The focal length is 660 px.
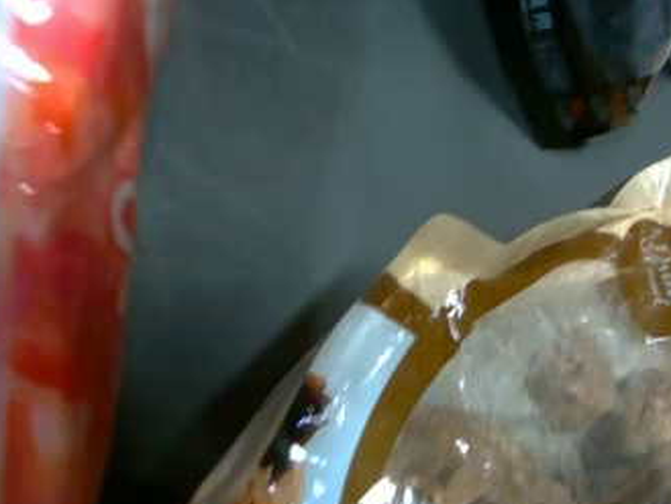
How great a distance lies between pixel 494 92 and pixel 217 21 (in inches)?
2.09

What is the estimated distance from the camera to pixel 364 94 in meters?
0.122

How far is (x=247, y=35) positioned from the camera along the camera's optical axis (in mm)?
114

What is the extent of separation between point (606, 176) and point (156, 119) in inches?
3.50

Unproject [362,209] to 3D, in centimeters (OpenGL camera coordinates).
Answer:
(0.5, 0.8, -12.3)

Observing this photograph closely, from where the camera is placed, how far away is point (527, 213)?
0.130 m

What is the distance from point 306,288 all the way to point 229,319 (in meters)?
0.014

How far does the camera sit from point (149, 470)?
11.1 cm

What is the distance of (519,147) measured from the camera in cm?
13.0

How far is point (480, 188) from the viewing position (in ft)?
0.421

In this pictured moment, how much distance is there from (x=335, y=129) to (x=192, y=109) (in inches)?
0.97

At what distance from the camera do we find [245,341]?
11.5 cm

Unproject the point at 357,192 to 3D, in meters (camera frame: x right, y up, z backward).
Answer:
(0.005, 0.011, -0.122)

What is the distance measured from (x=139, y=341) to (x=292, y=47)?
0.181 ft

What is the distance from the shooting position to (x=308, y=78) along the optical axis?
0.388 ft

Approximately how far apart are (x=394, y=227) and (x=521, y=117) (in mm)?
35

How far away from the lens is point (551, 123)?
0.129m

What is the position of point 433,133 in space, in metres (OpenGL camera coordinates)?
(0.019, 0.023, -0.126)
